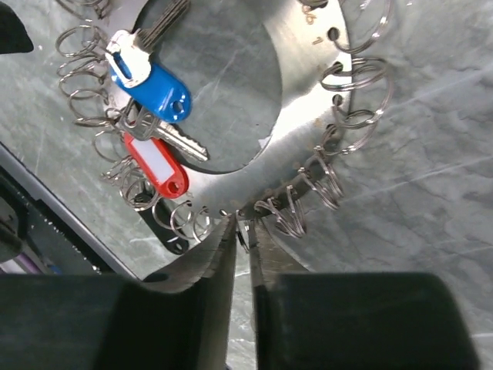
> Looking at this picture, how long is the red key near (151, 154)?
3.7cm
